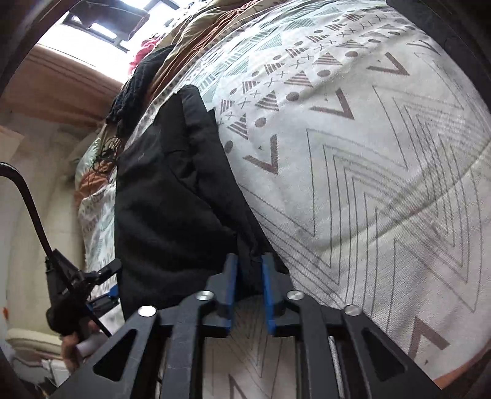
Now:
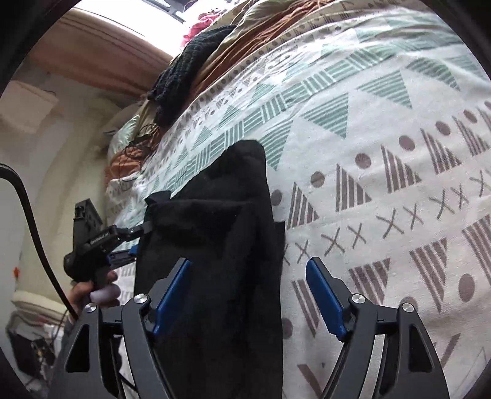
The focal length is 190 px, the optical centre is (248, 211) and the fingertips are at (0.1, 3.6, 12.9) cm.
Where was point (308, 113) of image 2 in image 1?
[227, 73]
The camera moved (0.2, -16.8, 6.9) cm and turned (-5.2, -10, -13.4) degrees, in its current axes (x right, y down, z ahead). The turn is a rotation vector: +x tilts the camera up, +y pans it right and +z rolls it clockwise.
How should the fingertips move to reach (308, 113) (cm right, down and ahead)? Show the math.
Same point in image 1: (227, 73)
Lens distortion: too large to triangulate
Depth ~ 19.3 cm
Right of the camera ~ 7.1 cm
Down from the camera ~ -11.5 cm
Offset = (right, down, depth) - fingertips = (7.1, -11.5, 19.3) - (0.1, 3.6, 12.9) = (7.0, -15.1, 6.4) cm
Between the fingers? no
